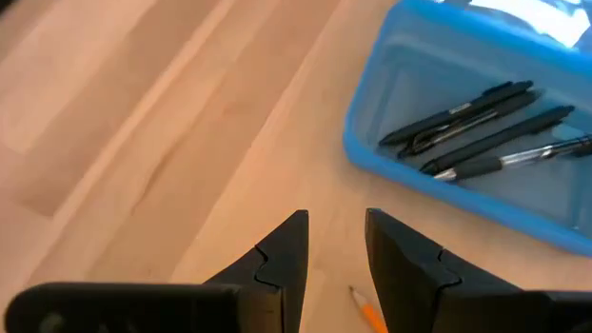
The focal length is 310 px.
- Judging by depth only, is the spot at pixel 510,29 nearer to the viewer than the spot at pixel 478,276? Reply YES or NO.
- NO.
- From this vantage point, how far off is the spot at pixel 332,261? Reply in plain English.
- The camera sees the spot at pixel 332,261 at a depth of 20.9 cm.
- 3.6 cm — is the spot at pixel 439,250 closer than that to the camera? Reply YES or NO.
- NO.
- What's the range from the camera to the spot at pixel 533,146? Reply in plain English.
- From the viewpoint of this photo, the spot at pixel 533,146 is 24.2 cm away.
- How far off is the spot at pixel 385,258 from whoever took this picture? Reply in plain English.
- As far as I can tell, the spot at pixel 385,258 is 8.2 cm from the camera.
